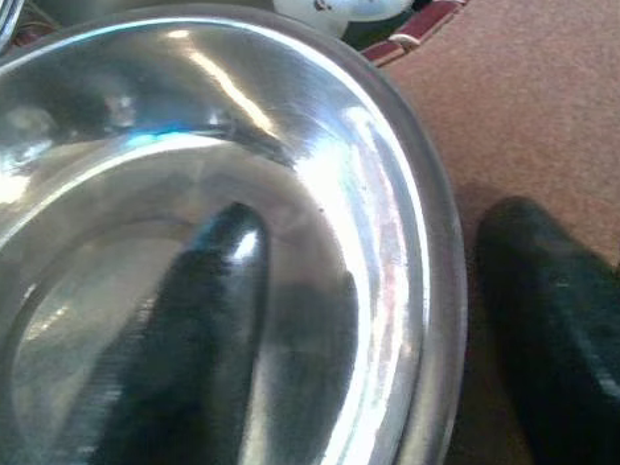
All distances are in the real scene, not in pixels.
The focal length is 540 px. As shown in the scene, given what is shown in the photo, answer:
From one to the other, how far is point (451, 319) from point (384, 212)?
0.027 metres

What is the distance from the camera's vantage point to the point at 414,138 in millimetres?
96

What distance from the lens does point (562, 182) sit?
112mm

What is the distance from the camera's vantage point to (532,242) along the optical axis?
0.087 meters

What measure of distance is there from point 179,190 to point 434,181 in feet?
0.261

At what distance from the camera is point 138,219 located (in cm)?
14.8

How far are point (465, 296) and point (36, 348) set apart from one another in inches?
4.36

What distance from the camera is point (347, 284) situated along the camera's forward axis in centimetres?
10.8

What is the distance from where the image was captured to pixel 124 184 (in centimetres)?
15.0

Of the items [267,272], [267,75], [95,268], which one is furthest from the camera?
[95,268]

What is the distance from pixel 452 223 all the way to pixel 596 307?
0.083 ft

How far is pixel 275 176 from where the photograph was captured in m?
0.132

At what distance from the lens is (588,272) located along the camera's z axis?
0.074 m

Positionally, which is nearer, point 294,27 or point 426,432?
point 426,432

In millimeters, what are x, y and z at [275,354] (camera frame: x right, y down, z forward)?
(-7, 25, 112)

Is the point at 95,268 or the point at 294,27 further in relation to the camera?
the point at 95,268

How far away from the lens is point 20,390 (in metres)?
0.133

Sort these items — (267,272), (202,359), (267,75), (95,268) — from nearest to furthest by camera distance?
(202,359) < (267,272) < (267,75) < (95,268)

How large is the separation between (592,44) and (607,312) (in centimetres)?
9.1

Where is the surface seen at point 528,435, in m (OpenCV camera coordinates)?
(0.033, 0.031, 0.081)

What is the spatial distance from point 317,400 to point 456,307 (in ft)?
0.126

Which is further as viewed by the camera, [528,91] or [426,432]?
[528,91]

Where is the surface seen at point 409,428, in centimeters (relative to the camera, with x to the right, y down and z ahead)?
(1.3, 2.5, 6.9)
